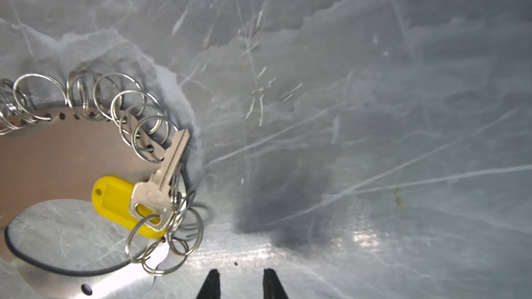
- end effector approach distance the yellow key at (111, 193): 3.6 centimeters.
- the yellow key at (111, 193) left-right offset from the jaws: Left: 7.1 centimeters.
